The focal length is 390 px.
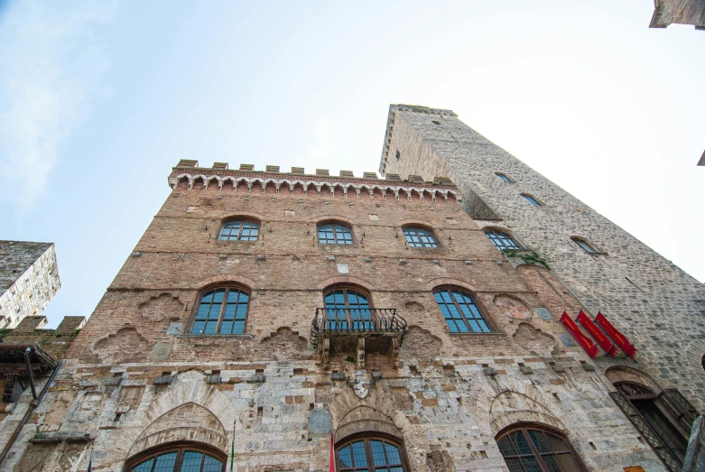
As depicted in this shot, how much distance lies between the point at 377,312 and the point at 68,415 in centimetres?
632

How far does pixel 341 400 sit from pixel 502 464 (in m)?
3.01

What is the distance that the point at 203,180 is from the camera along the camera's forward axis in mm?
13969

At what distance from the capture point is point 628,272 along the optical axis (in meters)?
13.3

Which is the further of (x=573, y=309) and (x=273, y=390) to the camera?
(x=573, y=309)

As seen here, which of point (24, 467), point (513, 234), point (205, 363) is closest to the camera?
point (24, 467)

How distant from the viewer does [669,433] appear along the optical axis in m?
8.39

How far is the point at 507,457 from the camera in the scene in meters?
7.14

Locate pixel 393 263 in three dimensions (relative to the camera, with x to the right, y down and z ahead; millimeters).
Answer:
(1184, 816, 11453)

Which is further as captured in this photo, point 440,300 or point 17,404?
point 440,300

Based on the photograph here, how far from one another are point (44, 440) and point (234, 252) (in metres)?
5.72

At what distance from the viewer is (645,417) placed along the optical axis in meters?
8.63

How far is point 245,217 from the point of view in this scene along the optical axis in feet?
42.1

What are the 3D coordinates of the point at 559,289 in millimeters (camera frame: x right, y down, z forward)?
(6216, 1602, 11812)

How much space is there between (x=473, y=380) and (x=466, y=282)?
351 cm

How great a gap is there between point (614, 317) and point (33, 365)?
545 inches

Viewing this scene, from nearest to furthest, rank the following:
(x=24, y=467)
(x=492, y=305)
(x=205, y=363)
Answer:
(x=24, y=467) → (x=205, y=363) → (x=492, y=305)

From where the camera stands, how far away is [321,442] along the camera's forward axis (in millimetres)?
6750

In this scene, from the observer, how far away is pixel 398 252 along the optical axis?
1199cm

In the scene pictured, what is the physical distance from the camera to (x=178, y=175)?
546 inches

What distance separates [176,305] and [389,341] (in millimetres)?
4985

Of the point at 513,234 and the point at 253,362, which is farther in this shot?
the point at 513,234

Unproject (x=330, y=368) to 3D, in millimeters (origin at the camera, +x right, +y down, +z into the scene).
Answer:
(-442, 2708, 8016)
